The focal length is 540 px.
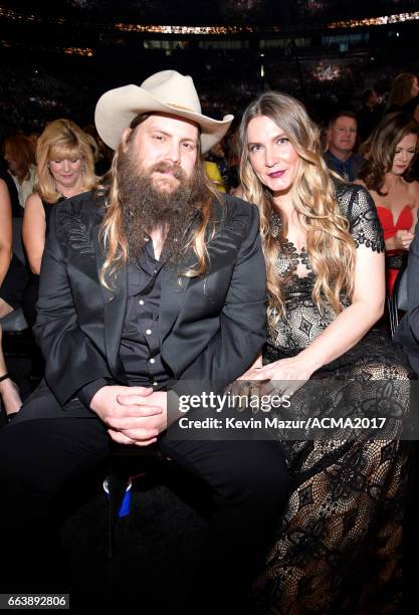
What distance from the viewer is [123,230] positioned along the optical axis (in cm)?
220

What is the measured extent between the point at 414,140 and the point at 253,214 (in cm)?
210

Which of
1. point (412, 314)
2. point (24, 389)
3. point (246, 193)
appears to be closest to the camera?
point (412, 314)

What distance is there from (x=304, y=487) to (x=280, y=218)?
4.30ft

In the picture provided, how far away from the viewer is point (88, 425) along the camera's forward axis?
2053 millimetres

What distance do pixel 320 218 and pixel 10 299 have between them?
2.03 meters

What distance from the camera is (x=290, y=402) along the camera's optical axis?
219 centimetres

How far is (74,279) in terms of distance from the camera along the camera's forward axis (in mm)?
2107

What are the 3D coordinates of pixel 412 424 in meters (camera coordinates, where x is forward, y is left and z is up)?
(2.07, -0.78, -0.45)

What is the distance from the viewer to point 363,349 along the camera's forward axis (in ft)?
7.88

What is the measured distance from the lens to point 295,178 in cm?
260

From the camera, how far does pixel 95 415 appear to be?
81.4 inches

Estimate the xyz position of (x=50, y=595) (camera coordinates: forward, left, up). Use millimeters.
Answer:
(1830, 541, -981)

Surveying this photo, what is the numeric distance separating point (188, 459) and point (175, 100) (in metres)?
1.47

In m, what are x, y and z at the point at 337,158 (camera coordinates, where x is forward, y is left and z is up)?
(5.49, -1.30, 1.53)

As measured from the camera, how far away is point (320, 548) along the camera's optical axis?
1.94 metres

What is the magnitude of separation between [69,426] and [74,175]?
7.44 feet

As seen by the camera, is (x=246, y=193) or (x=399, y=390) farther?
(x=246, y=193)

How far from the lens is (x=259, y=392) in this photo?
7.09 ft

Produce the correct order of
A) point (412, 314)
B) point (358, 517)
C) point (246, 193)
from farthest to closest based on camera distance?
point (246, 193) > point (412, 314) > point (358, 517)

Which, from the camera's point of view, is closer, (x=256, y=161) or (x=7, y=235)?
(x=256, y=161)

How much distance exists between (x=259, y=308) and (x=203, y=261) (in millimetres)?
314

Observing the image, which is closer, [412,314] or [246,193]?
[412,314]
